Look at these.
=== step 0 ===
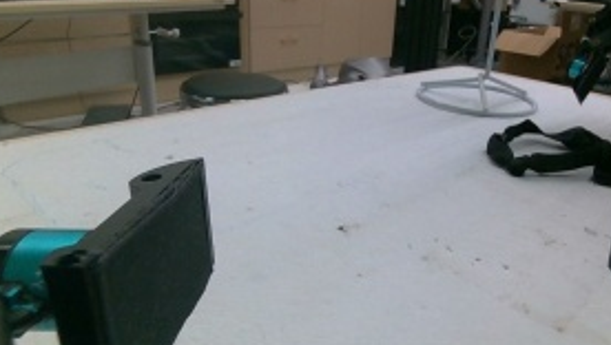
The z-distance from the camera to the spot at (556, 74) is 218 cm.
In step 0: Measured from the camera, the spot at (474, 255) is 24 cm away.
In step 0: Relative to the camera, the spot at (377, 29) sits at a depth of 350 cm.
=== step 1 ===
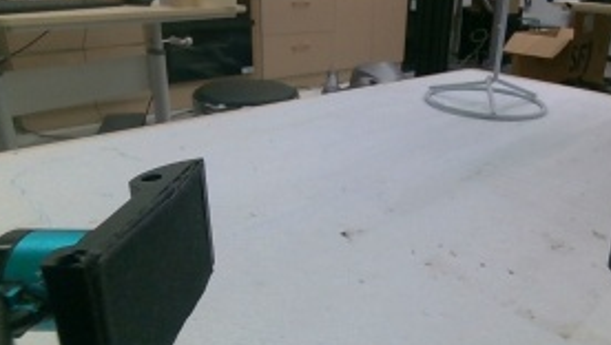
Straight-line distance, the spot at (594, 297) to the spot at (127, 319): 21 cm.
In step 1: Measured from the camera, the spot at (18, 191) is 32 cm away.
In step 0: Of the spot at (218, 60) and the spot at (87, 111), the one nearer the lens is the spot at (87, 111).
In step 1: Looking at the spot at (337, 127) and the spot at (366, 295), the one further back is the spot at (337, 127).
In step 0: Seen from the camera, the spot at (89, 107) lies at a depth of 253 cm.
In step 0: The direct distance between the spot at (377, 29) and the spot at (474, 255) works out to 347 cm.
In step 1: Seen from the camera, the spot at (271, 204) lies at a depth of 30 cm.
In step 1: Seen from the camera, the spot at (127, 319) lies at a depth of 7 cm.
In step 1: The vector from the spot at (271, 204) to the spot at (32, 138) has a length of 241 cm.
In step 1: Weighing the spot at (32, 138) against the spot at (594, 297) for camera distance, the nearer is the spot at (594, 297).
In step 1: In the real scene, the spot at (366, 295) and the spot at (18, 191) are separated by 23 cm, point to point.
